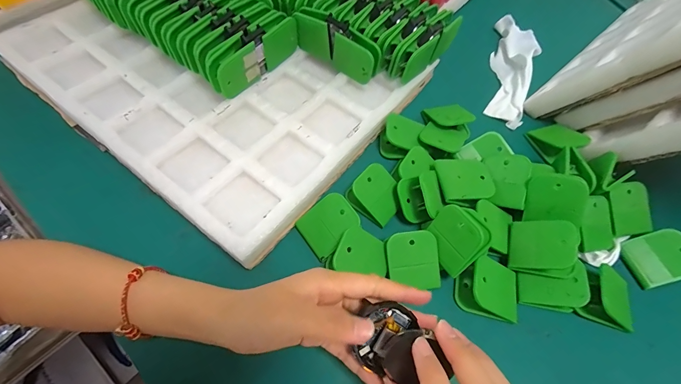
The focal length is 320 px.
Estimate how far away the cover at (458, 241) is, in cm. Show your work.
Endpoints: (439, 210), (478, 257)
Physical size ≈ 5.6 cm
Size in the image = √((478 − 439)² + (257 − 210)²) = 61 px
Distance = focal length × physical size ÷ size in the image = 320 × 5.6 ÷ 61 = 29.4 cm
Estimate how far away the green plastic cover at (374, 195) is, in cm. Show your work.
Endpoints: (355, 178), (395, 213)
Physical size ≈ 5.6 cm
Size in the image = √((395 − 355)² + (213 − 178)²) = 53 px
Distance = focal length × physical size ÷ size in the image = 320 × 5.6 ÷ 53 = 33.8 cm
